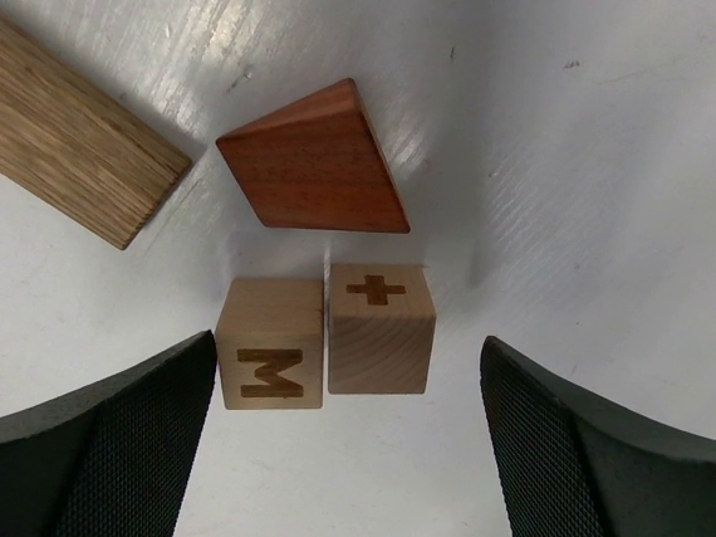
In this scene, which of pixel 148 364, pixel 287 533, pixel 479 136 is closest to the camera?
pixel 148 364

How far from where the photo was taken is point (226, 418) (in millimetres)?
189

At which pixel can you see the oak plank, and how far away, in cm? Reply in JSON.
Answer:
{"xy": [59, 123], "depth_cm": 12.0}

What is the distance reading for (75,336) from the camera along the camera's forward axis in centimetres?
16.7

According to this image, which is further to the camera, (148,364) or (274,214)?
(274,214)

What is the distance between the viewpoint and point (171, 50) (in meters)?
0.127

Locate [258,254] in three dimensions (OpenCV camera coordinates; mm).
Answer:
(-31, -4, 156)

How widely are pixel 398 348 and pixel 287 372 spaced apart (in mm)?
32

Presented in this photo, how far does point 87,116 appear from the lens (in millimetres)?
120

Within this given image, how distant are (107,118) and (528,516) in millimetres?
133

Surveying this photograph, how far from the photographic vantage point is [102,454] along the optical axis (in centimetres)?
8.9

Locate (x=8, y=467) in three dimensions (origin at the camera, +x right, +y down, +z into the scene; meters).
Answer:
(-0.048, 0.027, 0.066)

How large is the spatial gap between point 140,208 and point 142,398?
53mm

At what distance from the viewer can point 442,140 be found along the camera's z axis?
14.1 cm

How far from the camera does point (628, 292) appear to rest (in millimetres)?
169

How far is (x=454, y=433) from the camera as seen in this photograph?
0.199 meters

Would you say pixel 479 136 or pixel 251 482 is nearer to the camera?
pixel 479 136

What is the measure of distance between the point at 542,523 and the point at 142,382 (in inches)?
3.37
